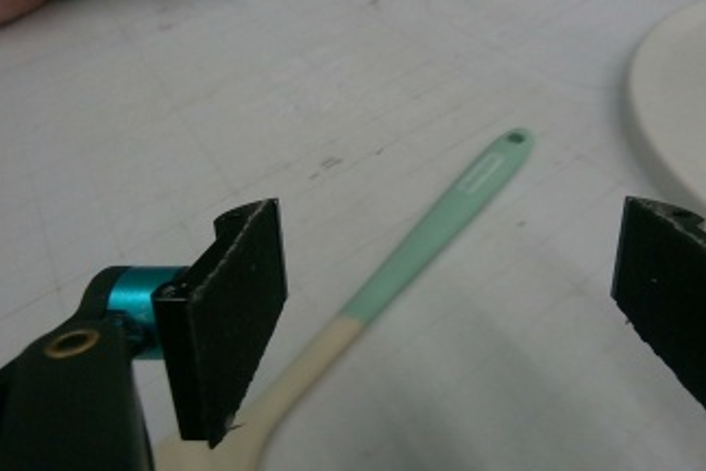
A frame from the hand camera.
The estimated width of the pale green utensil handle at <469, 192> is 15 mm.
